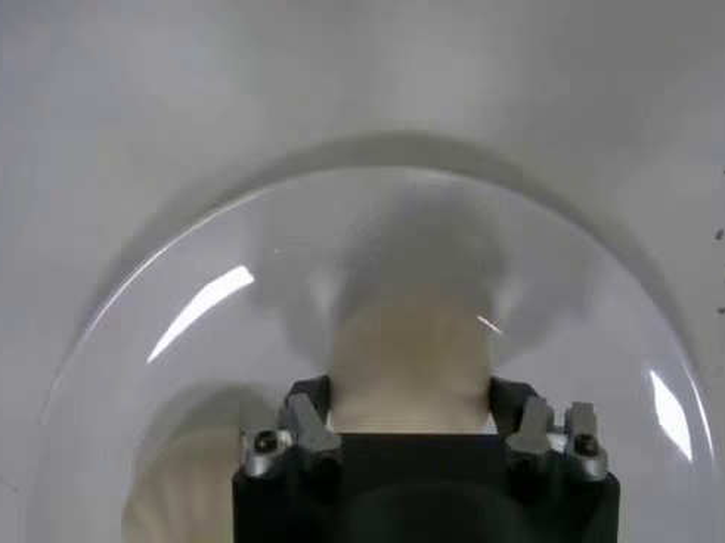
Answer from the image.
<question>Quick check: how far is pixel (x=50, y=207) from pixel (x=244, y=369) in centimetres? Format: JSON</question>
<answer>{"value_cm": 12.4}</answer>
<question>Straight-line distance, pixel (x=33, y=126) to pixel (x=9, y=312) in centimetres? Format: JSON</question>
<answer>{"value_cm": 9.1}</answer>
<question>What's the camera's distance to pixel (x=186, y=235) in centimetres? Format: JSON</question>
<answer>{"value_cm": 22.2}</answer>
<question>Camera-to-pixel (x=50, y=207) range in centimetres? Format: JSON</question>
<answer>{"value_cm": 24.6}</answer>
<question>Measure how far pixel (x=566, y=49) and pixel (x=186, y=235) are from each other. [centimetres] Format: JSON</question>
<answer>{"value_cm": 20.6}</answer>
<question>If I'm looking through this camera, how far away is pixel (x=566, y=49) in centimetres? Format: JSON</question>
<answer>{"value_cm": 24.3}</answer>
